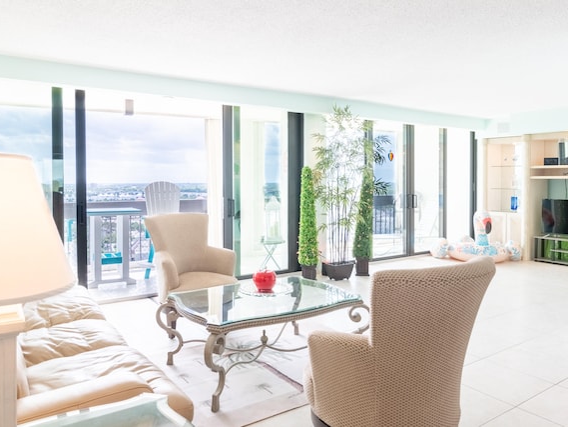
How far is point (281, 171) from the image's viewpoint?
21.4 ft

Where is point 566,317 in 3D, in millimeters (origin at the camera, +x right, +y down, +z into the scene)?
(2756, 1013, 4538)

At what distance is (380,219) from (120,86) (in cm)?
466

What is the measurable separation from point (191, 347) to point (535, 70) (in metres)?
4.26

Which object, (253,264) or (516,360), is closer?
(516,360)

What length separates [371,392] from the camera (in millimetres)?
1999

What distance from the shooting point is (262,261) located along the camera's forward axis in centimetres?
641

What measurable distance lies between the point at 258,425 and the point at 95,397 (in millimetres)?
1169

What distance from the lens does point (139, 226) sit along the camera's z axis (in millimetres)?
6559

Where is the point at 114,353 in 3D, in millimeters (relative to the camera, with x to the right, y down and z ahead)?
(-827, 682, 2328)

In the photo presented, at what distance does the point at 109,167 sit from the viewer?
5852mm

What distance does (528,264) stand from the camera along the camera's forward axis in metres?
7.45

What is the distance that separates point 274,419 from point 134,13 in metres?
2.73

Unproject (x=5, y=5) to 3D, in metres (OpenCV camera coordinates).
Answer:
(-1.79, -1.34, 3.09)

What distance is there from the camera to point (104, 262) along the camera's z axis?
6126 millimetres

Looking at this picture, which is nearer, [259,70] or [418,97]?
[259,70]

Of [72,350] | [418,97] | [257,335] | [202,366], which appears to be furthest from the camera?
[418,97]

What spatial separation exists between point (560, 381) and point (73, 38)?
4.34 meters

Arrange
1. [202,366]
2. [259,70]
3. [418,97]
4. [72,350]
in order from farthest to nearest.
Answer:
[418,97], [259,70], [202,366], [72,350]

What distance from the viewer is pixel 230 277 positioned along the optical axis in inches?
169

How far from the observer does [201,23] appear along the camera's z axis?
11.1ft

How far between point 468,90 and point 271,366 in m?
4.28
